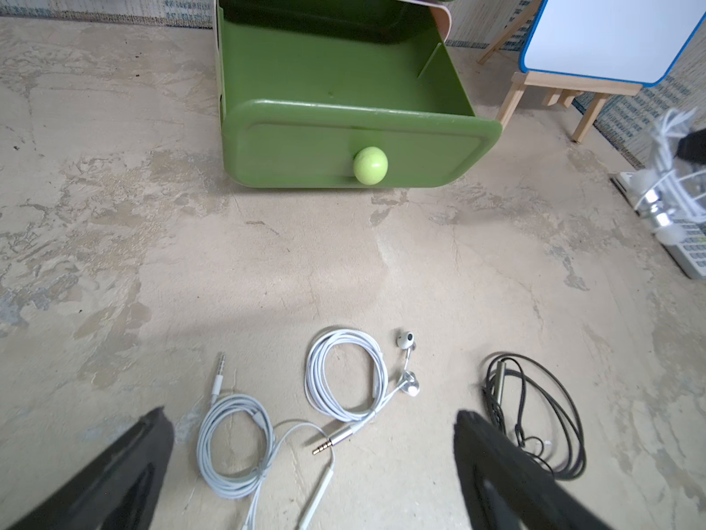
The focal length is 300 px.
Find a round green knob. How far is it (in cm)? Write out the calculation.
Position in the image: (371, 160)
Endpoints: (353, 165), (387, 165)
Span in the image = 387 − 353 = 34 px
True span ≈ 2.3 cm
Distance = focal length × true span / span in the image = 300 × 2.3 / 34 = 20.3 cm
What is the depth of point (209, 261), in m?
0.252
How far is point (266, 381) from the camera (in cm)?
21.8
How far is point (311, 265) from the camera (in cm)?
27.2
